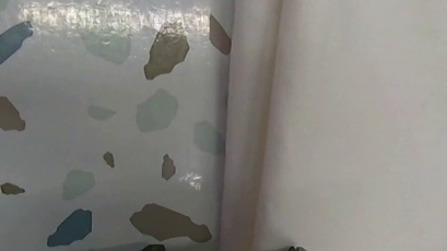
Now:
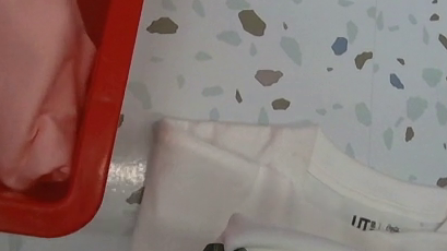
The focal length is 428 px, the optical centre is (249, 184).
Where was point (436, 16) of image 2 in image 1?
out of view
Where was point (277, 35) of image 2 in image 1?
out of view
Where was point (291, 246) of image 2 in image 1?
moved
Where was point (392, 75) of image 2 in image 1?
out of view
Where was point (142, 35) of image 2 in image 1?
out of view
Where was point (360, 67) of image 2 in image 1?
out of view
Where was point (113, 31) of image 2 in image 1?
out of view
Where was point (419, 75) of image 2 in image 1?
out of view
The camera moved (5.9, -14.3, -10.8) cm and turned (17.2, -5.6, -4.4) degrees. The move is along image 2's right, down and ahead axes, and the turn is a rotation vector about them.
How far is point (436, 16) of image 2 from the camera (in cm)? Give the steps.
In image 1: out of view, so can't triangulate
Estimated depth ~ 35.3 cm
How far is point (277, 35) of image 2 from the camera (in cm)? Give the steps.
In image 1: out of view, so can't triangulate
Estimated depth ~ 29.7 cm
